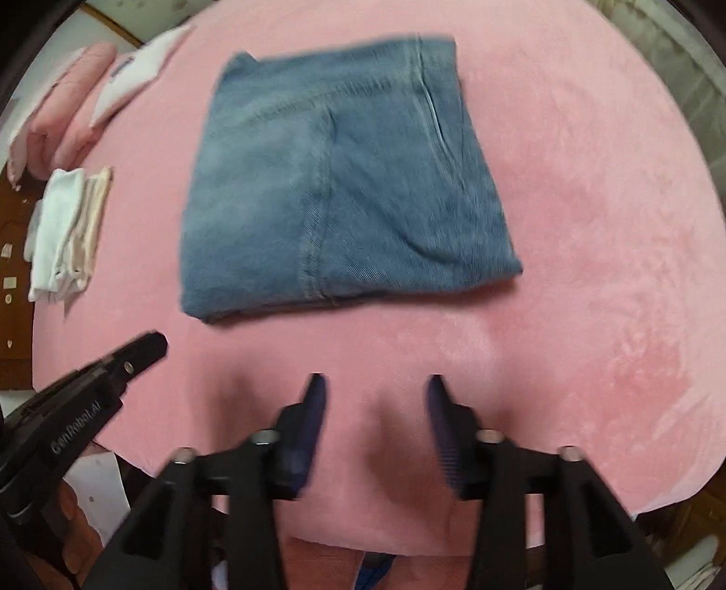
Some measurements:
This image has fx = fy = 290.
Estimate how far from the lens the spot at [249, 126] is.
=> 27.6cm
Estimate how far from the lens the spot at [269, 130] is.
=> 26.9cm
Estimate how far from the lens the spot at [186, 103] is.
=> 43.8cm
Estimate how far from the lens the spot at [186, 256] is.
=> 26.4cm
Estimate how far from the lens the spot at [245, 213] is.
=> 25.0cm
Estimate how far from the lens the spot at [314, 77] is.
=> 26.6cm
